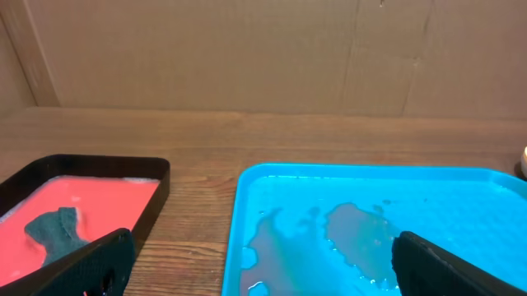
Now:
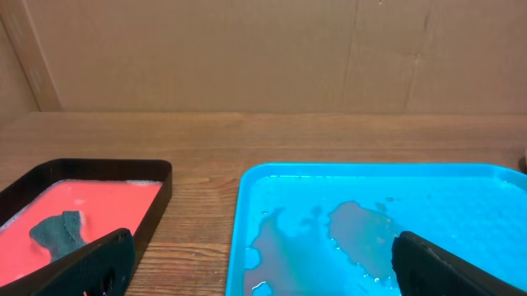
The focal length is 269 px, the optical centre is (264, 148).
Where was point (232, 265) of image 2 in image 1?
[229, 265]
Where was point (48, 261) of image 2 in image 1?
[43, 258]
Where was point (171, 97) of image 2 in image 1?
[170, 95]
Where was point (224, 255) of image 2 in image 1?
[221, 254]
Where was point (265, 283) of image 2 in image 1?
[261, 283]
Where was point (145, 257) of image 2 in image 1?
[141, 255]
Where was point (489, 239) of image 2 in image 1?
[484, 243]
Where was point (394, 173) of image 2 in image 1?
[391, 176]
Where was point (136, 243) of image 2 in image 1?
[135, 243]
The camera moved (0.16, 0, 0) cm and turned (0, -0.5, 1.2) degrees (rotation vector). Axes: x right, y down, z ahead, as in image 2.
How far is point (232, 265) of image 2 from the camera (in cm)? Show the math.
Match in image 1: (229, 265)
Lens distortion: small
Without the rotation = (229, 265) rotated by (0, 0.5, -1.2) degrees = (234, 266)
Disparity in x = 234 - 232 = 2 px, too small to triangulate
Depth by eye ≈ 25.4 cm
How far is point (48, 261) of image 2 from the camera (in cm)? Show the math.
Match in image 1: (43, 258)
Lens distortion: small
Without the rotation = (43, 258) rotated by (0, 0.5, -1.2) degrees = (49, 262)
Disparity in x = 49 - 48 = 1 px, too small to triangulate
Depth by eye ≈ 26.8 cm
